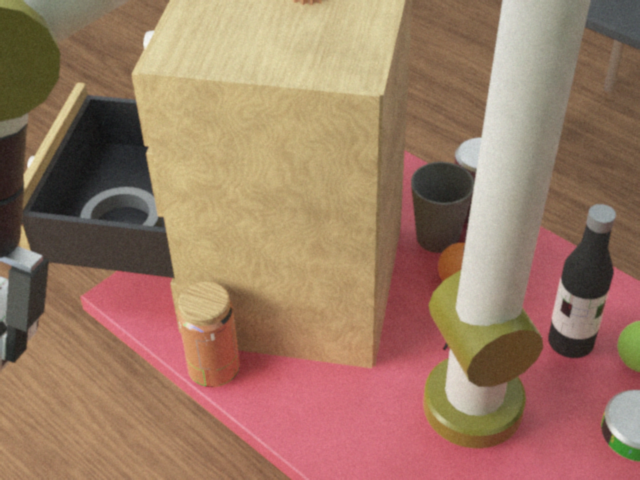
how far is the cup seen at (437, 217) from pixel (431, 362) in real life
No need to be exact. roughly 0.2 m
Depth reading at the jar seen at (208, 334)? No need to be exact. roughly 1.2 m
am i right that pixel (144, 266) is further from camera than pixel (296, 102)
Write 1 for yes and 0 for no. 1
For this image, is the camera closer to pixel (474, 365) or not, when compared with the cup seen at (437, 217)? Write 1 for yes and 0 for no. 1
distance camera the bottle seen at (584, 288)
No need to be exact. roughly 1.2 m
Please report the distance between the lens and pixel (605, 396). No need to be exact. roughly 1.3 m
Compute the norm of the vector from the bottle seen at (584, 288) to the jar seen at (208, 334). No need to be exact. roughly 0.5 m
